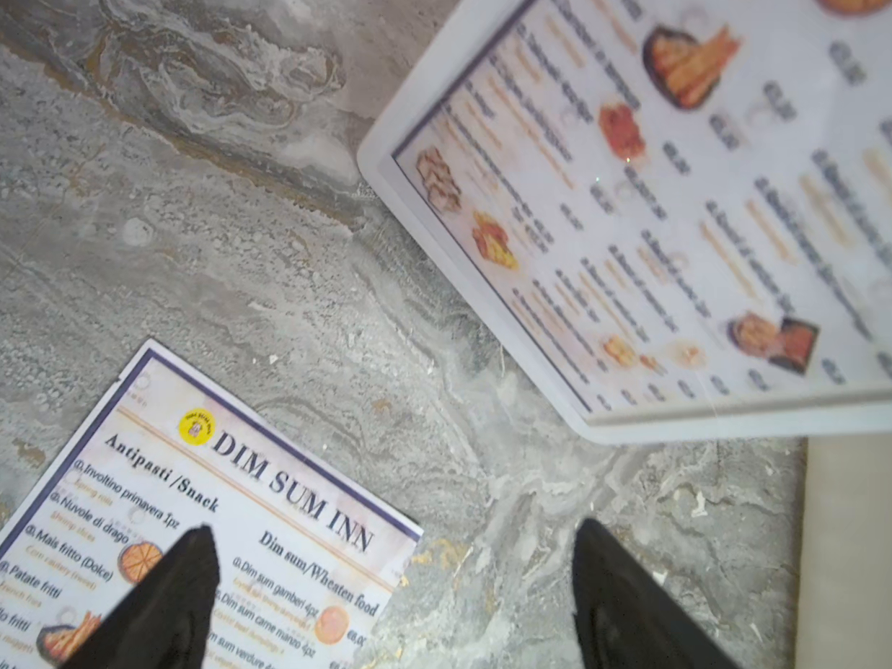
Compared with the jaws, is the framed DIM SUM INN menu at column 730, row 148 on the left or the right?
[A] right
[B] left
[A] right
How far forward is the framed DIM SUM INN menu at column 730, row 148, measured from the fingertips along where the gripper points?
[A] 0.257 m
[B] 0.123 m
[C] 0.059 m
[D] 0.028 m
[C] 0.059 m
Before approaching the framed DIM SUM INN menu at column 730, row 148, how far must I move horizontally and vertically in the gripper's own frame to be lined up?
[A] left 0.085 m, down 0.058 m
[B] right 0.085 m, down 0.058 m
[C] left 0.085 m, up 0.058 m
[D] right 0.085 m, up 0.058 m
[D] right 0.085 m, up 0.058 m
